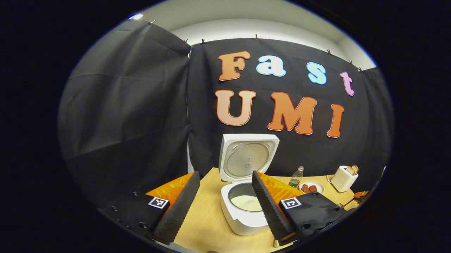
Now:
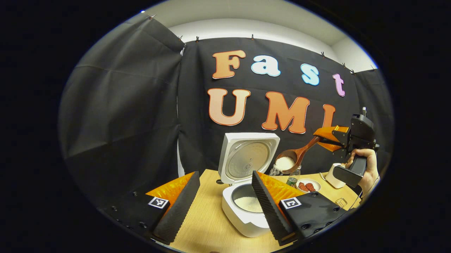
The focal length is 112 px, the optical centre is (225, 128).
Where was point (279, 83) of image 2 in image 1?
[285, 83]
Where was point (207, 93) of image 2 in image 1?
[215, 95]
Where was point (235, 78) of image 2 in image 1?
[241, 79]
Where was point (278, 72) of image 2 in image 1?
[283, 72]
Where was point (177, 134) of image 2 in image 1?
[187, 134]
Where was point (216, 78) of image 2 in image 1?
[222, 80]
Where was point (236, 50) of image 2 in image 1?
[241, 51]
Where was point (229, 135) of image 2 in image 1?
[226, 136]
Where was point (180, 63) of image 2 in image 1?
[188, 66]
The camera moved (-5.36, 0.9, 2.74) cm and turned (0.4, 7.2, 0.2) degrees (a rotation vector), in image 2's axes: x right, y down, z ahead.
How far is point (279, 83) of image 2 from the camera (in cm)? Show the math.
In image 1: (285, 83)
Lens distortion: too large to triangulate
Depth ≈ 70.2 cm
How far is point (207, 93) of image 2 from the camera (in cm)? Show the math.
In image 1: (215, 95)
Lens distortion: too large to triangulate
Depth ≈ 84.7 cm
